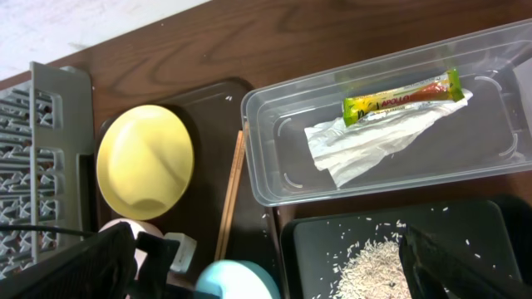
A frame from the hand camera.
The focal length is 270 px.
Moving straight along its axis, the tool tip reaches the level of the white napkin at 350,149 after 24.3cm.
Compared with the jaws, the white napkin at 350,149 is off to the right.
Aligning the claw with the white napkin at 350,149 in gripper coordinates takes 10.9cm right and 7.3cm down.
